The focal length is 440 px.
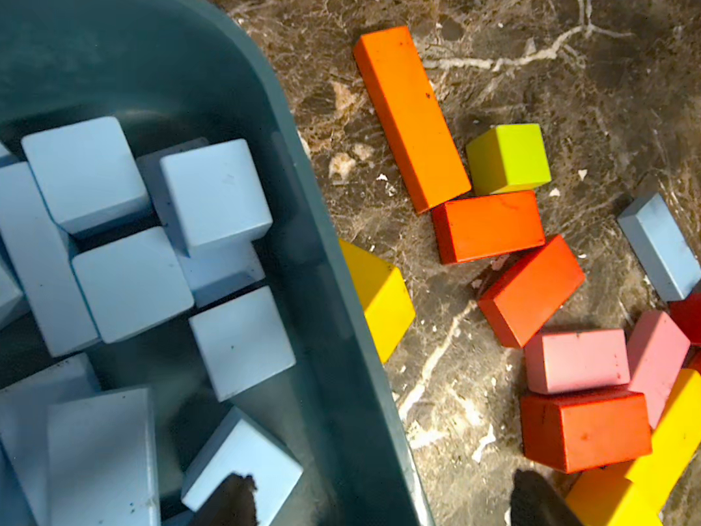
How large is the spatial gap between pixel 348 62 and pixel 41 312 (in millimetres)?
171

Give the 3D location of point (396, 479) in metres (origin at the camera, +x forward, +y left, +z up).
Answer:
(0.147, -0.015, -0.066)

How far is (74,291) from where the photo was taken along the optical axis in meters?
0.151

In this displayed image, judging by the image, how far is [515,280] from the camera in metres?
0.227

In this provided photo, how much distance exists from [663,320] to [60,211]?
309mm

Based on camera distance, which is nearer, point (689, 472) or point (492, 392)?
point (492, 392)

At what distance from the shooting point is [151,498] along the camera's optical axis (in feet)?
0.500

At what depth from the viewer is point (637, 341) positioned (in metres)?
0.257

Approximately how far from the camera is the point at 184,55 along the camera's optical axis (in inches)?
6.22

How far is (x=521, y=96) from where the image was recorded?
264 mm

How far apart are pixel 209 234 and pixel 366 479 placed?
0.333 feet

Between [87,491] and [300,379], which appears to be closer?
[87,491]

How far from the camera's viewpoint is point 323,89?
0.222 m

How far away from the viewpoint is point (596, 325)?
25.9 centimetres

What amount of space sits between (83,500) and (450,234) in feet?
0.571

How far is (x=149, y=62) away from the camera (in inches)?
6.49

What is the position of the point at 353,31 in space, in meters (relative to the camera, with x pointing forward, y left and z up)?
(0.232, -0.002, 0.118)

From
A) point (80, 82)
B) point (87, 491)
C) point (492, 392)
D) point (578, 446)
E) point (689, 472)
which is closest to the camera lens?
point (87, 491)

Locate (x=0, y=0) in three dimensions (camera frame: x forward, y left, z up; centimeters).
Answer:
(12.8, 9.9, 7.0)

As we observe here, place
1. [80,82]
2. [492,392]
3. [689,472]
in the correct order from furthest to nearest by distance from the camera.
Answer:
[689,472] → [492,392] → [80,82]

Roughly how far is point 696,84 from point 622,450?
27.8 centimetres

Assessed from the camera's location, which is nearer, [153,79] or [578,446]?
[153,79]

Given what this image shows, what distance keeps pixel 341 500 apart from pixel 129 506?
82mm
